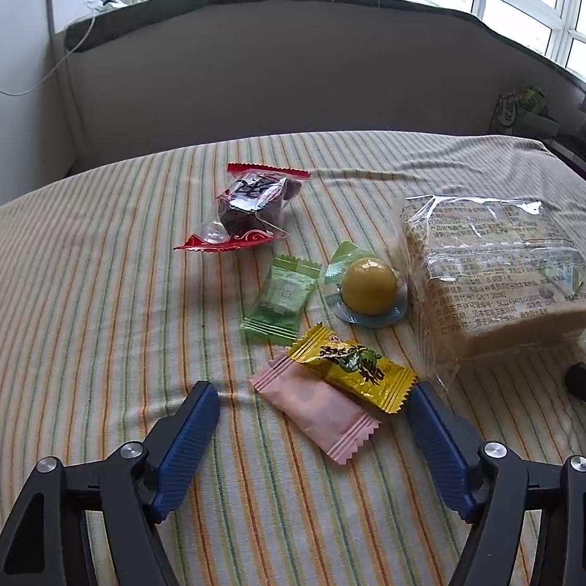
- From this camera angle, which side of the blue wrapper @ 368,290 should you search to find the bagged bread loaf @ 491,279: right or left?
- Right
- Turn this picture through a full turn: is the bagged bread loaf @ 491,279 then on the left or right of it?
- Right
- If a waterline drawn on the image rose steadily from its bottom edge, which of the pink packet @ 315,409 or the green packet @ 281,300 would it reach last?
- The green packet
